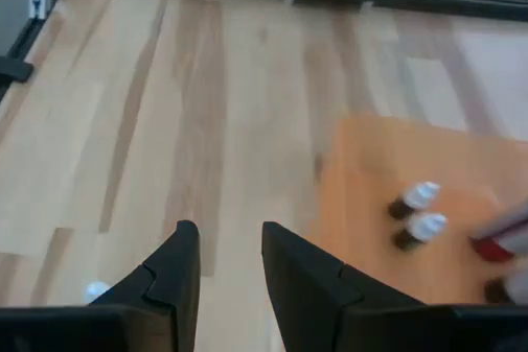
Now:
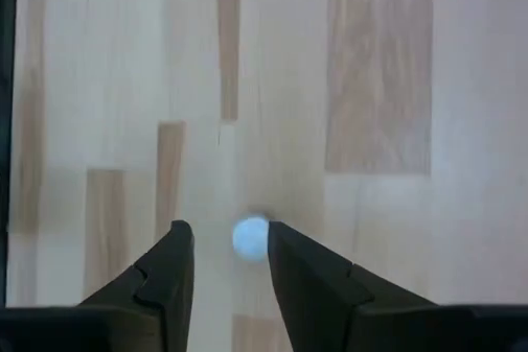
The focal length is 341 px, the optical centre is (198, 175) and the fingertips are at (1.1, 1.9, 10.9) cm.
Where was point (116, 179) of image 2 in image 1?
[12, 260]
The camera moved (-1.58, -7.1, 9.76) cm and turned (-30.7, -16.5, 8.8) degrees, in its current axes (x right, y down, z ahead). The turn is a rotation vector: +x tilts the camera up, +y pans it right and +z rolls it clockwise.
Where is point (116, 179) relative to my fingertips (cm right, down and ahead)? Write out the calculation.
Same point in image 1: (12, 260)
Lens distortion: small
Corrected for the turn = (12, 260) rotated by (30.7, 16.5, -8.8) degrees = (126, 91)
Shift in y = 91 - 179 = -88 px
Pixels from centre = 91 - 175 = -84 px
Depth = (focal length * move down - pixels from centre * move ahead) / shift = (341 * (-7.1) - (-84) * 9.76) / (-88) = (-2421.1 - (-819.84)) / (-88) = -1601.26 / (-88) = 18.2 cm
Right of the camera = (x - centre x) * depth / focal length = (116 - 198) * 18.2 / 341 = -4.4 cm
Down from the camera = (y - centre y) * depth / focal length = (179 - 175) * 18.2 / 341 = 0.2 cm
From the fingertips = (right, down, depth) - fingertips = (-4.4, 0.2, 18.2) - (1.1, 1.9, 10.9) = (-5.5, -1.7, 7.3) cm
Would closing now pinch that exact spot? no
